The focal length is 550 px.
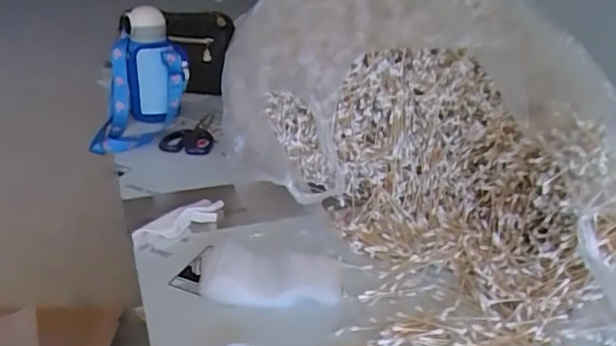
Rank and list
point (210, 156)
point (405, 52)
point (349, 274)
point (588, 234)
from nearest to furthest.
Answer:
1. point (588, 234)
2. point (349, 274)
3. point (405, 52)
4. point (210, 156)

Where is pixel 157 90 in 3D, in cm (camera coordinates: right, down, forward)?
(-28.5, -15.6, 104.3)

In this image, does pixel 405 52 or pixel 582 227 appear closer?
pixel 582 227

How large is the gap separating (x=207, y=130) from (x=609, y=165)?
26.45 inches

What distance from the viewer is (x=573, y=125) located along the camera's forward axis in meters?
0.625

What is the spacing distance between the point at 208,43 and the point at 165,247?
1.854 feet

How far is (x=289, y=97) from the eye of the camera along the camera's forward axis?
79.8 cm

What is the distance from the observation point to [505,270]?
0.663 m

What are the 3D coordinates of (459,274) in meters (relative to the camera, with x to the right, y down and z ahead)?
(0.187, 0.125, 0.680)

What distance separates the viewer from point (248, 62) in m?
0.852

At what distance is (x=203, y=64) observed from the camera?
1.173 metres

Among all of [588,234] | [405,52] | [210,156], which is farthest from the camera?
[210,156]

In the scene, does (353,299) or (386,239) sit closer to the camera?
(353,299)

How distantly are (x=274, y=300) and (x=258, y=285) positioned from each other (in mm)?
26

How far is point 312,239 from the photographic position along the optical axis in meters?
0.727

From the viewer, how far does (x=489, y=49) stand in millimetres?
815

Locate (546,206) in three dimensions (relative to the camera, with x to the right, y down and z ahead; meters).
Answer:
(0.293, 0.041, 0.678)

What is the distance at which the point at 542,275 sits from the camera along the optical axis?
0.648 metres

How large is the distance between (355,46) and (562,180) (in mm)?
320

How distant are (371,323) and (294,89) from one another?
1.218ft

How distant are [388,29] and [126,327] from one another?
797 millimetres

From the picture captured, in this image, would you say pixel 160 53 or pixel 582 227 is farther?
pixel 160 53

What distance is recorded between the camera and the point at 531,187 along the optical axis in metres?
0.712
